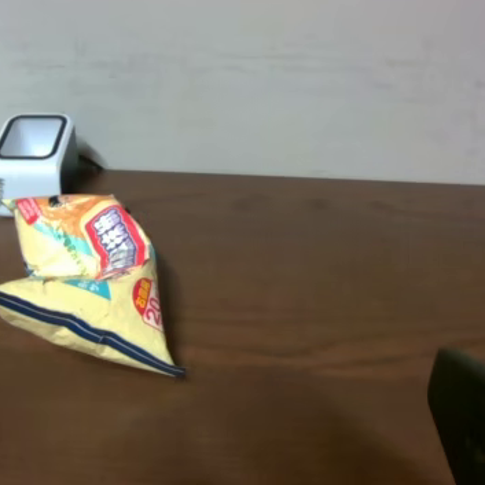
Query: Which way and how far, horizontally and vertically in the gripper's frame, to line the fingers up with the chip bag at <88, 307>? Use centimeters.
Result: left by 6.6 centimeters, down by 8.5 centimeters
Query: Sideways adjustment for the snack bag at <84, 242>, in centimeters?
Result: left by 9.2 centimeters
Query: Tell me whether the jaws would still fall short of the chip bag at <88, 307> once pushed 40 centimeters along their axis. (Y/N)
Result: N
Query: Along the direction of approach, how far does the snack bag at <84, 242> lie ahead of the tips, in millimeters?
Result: 263 millimeters
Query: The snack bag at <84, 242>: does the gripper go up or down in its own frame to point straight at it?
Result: down
